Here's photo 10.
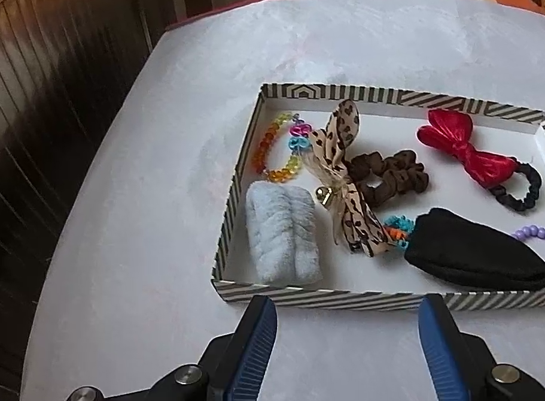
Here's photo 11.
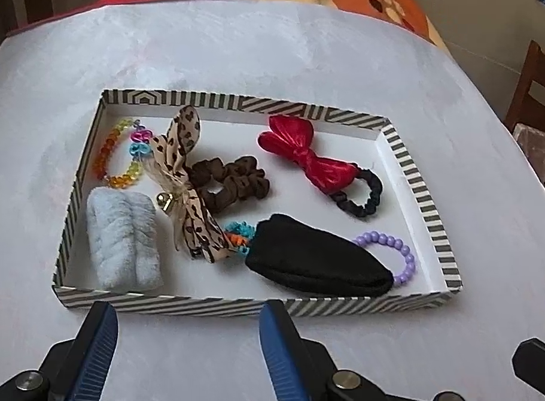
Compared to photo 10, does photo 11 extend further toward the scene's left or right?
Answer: right
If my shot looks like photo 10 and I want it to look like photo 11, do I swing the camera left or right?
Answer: right
